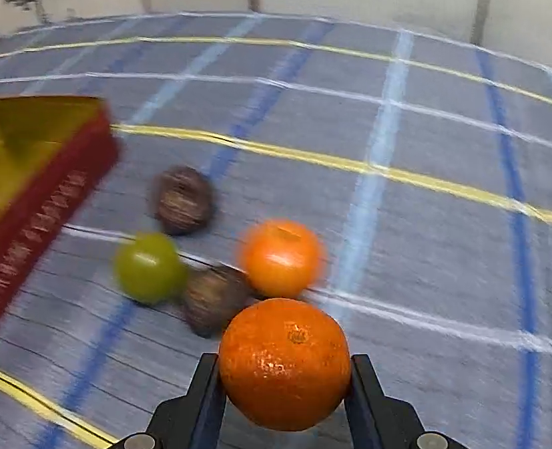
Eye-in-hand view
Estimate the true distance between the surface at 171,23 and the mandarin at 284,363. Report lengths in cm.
58 centimeters.
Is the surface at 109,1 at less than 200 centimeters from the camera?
Yep.
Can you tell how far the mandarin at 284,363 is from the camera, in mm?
98 millimeters.
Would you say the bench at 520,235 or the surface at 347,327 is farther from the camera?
The bench at 520,235.
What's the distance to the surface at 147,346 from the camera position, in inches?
7 inches.
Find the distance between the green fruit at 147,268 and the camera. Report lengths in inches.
7 inches.
